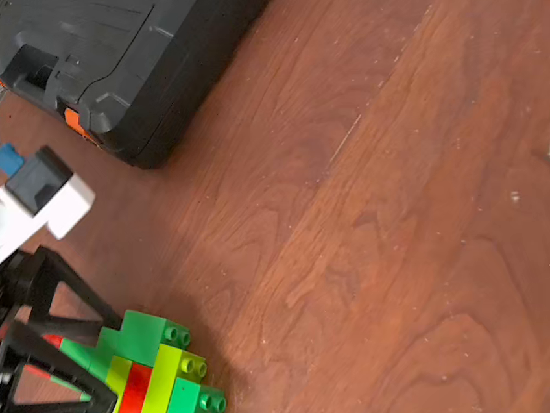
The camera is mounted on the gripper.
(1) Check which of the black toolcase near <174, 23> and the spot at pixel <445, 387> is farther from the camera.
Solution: Looks like the black toolcase near <174, 23>.
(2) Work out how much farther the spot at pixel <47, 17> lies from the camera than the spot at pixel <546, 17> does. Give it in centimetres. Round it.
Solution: My estimate is 13 cm.
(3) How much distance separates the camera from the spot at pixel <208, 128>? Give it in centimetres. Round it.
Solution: The spot at pixel <208, 128> sits about 38 cm away.
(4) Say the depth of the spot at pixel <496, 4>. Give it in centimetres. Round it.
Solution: 32 cm, roughly.
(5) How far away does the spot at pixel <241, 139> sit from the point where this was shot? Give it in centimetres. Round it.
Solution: I'd say 36 cm.
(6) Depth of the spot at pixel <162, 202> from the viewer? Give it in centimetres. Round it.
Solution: 37 cm from the camera.
